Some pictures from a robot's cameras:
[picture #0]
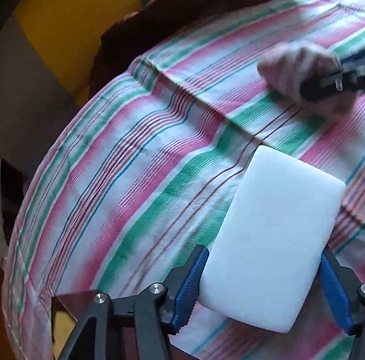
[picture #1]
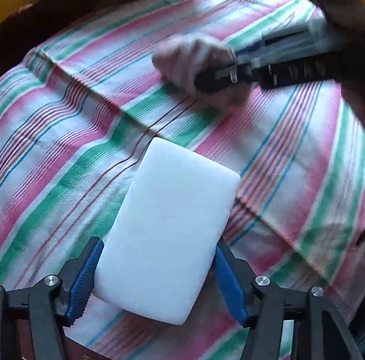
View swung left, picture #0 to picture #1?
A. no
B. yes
A. no
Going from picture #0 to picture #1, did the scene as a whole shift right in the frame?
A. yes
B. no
B. no
